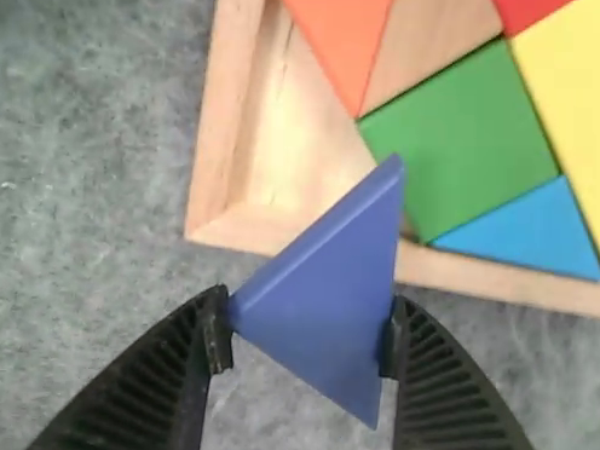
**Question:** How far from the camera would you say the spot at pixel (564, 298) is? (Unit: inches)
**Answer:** Approx. 5.9 inches.

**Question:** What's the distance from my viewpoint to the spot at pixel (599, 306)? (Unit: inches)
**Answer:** Approx. 5.9 inches.

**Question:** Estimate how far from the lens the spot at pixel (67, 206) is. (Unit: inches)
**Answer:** Approx. 5.7 inches.

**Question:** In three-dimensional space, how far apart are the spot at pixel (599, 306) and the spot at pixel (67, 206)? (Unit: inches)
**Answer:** Approx. 5.7 inches.

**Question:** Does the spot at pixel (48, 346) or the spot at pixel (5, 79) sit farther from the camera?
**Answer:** The spot at pixel (48, 346).

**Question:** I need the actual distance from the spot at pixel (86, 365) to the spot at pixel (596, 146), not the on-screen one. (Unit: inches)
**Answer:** Approx. 6.0 inches.

